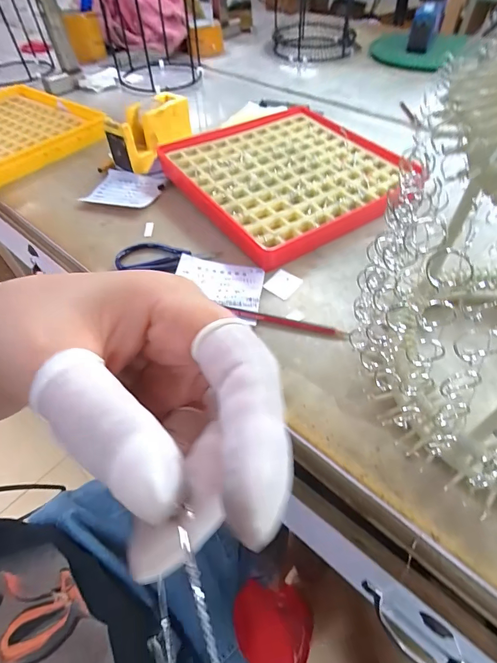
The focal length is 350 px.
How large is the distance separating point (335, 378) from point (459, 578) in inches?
6.04

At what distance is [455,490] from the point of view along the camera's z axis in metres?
0.245

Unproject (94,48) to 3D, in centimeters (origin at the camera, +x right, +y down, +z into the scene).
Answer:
(-32.5, -60.0, 74.3)

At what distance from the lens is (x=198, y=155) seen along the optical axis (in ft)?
1.663

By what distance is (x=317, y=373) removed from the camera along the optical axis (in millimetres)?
312

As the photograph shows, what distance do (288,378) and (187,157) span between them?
0.373 metres

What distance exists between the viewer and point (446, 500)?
0.243 metres

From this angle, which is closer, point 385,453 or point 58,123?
point 385,453

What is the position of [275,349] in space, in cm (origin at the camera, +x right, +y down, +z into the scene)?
(2.5, 1.7, 32.8)

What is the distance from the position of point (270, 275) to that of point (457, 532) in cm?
27.7

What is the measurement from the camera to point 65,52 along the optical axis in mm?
783

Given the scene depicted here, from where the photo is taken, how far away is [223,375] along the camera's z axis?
9.6 cm

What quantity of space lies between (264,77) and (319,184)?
0.562m

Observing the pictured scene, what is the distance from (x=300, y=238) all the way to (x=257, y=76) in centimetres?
67.0

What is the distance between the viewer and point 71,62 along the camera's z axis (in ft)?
2.650

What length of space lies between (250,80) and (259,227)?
0.638 metres

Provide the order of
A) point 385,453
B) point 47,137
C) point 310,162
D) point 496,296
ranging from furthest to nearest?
1. point 47,137
2. point 310,162
3. point 496,296
4. point 385,453

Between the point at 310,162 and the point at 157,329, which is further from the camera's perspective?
the point at 310,162

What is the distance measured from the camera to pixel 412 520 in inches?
9.31

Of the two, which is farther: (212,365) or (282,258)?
(282,258)

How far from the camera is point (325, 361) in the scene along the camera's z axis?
0.320 metres

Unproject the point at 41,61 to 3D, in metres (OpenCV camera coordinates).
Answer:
(-0.496, -0.647, 0.842)

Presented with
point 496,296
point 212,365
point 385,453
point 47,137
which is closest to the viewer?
point 212,365
